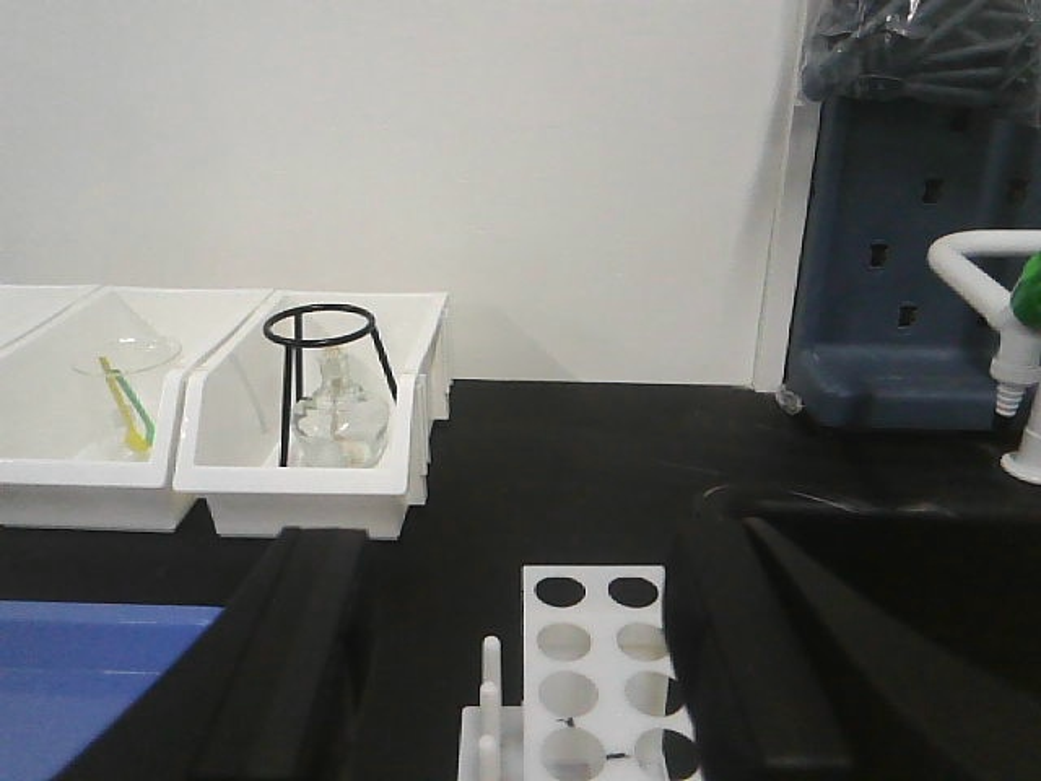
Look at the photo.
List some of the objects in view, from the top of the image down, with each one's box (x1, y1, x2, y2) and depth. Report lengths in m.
1. clear plastic bag: [802, 0, 1041, 127], 0.580 m
2. dark blue plastic container: [786, 99, 1041, 430], 0.737 m
3. white curved pipe: [927, 229, 1041, 330], 0.534 m
4. white plastic bin: [0, 285, 98, 347], 0.745 m
5. white plastic bin: [0, 288, 270, 530], 0.541 m
6. white plastic bin: [174, 291, 451, 539], 0.583 m
7. black ring stand: [264, 303, 397, 467], 0.570 m
8. glass flask: [291, 347, 389, 467], 0.619 m
9. white tube rack: [459, 566, 701, 781], 0.327 m
10. blue mat: [0, 600, 220, 781], 0.452 m

